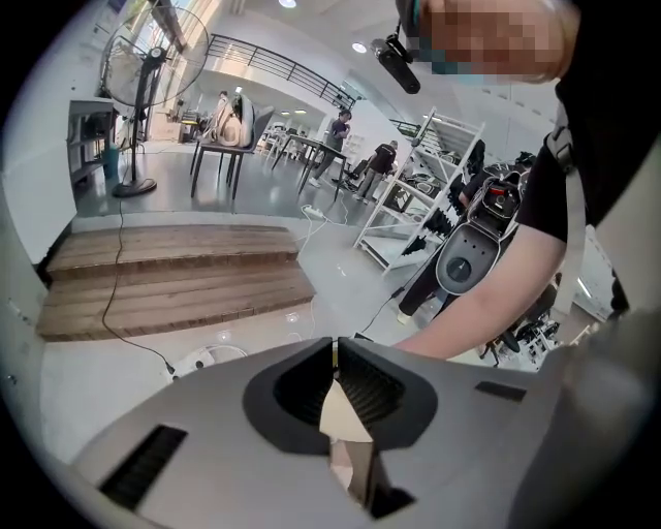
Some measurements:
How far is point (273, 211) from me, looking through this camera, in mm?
1330 mm
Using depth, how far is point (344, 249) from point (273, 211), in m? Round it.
1.00 m
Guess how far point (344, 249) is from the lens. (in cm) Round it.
199 cm
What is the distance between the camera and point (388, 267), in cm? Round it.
185 cm
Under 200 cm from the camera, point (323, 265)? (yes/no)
Yes
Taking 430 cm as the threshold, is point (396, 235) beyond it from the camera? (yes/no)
No
